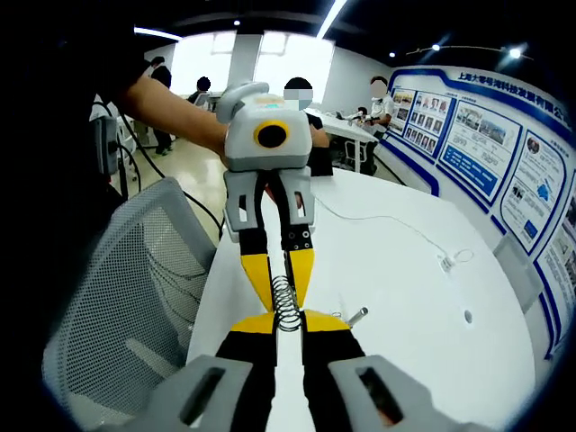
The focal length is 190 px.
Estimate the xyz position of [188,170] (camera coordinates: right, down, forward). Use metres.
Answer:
(-1.351, -0.682, 2.166)

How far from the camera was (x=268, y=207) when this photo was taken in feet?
1.558

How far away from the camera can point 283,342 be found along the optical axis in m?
0.230

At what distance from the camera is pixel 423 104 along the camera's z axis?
225.2cm

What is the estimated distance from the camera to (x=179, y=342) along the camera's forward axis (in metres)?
0.234

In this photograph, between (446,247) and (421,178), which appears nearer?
(446,247)

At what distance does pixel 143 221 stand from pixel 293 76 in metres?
4.621

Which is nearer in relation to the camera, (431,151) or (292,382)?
(292,382)

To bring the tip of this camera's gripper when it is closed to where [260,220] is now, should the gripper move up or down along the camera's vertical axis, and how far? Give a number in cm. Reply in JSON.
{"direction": "up", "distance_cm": 6.4}

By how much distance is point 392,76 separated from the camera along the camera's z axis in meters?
3.065

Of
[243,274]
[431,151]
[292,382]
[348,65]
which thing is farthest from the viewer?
[348,65]

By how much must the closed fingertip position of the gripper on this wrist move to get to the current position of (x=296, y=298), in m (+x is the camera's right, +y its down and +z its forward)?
(0.000, -0.005, 0.008)

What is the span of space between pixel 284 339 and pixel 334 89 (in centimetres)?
475.1

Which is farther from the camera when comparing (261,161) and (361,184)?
(361,184)

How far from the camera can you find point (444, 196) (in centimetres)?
200.7

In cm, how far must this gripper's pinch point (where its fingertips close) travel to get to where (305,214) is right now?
7.8

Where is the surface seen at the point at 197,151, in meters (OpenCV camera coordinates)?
(-1.551, -1.170, 2.708)

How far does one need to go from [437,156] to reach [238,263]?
308.1cm

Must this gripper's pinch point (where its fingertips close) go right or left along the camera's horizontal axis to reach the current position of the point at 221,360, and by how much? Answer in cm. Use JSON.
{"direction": "left", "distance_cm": 3.2}

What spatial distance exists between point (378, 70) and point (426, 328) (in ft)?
16.775

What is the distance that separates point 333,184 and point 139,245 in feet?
1.983

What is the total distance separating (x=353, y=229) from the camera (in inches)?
18.40

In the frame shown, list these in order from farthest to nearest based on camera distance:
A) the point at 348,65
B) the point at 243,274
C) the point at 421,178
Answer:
the point at 348,65 → the point at 421,178 → the point at 243,274

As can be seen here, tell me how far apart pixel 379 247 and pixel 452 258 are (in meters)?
0.237

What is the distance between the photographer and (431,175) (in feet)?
7.435

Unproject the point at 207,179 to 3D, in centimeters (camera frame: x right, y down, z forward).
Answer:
(-100.2, -51.2, 206.8)

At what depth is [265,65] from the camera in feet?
10.533
